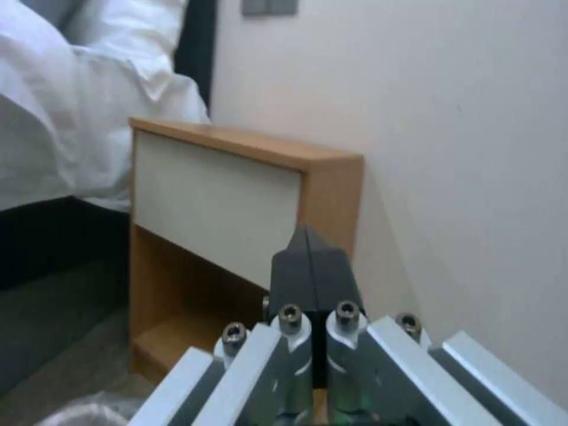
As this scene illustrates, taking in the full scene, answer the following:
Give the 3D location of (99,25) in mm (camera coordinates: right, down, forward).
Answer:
(-440, -339, 678)

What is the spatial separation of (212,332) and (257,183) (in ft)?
1.305

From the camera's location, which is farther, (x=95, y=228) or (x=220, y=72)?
(x=220, y=72)

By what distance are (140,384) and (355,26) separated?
0.791m

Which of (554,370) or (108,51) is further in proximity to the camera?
(108,51)

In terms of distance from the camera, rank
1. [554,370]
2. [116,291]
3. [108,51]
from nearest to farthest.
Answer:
1. [554,370]
2. [108,51]
3. [116,291]

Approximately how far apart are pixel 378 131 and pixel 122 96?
0.581 metres

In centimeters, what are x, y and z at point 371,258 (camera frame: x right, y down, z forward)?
(21.4, 8.1, 70.8)

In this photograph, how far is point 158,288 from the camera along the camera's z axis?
2.272 feet

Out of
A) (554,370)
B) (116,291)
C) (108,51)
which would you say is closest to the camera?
(554,370)

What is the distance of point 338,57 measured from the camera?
0.694m

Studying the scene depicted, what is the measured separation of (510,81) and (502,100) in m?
0.028

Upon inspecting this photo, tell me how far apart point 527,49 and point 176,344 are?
2.764 feet

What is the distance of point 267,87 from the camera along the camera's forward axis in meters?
0.796

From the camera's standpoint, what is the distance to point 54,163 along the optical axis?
47.2 cm

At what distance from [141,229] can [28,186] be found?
19.8 cm

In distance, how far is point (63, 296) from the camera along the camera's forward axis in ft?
2.171

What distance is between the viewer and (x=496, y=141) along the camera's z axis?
559mm

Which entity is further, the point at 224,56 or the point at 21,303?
the point at 224,56

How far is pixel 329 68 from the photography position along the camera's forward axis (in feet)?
2.318

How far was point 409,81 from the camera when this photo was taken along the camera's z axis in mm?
625

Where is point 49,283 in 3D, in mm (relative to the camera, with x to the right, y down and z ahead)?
(-513, 112, 621)

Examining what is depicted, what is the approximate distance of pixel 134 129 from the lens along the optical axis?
56.4 cm
